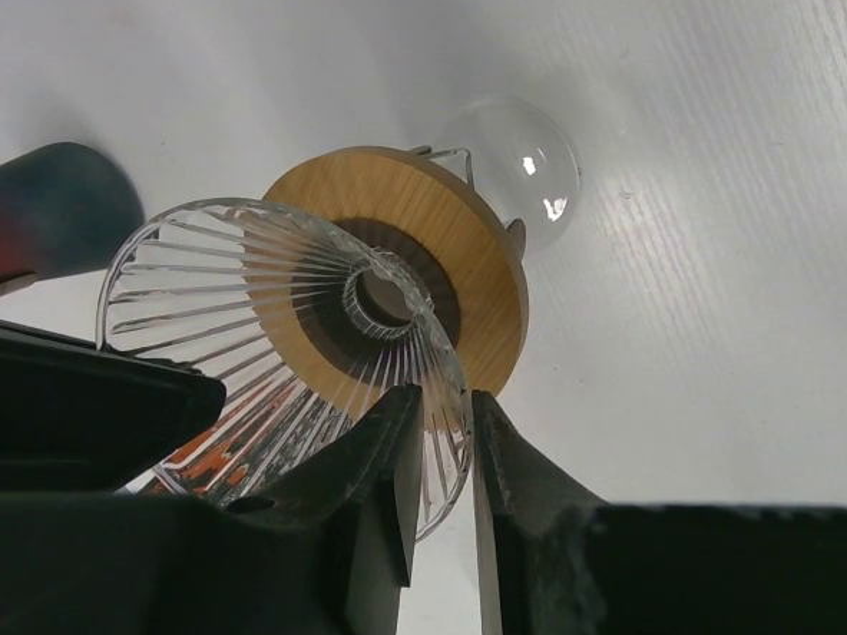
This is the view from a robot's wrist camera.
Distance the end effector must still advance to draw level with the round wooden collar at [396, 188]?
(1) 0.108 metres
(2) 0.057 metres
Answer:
(2) 0.057 metres
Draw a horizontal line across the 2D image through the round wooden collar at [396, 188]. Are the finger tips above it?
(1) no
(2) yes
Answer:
(1) no
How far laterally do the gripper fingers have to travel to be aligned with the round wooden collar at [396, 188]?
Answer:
left 0.017 metres
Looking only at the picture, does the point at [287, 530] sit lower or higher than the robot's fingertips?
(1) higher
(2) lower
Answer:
(2) lower
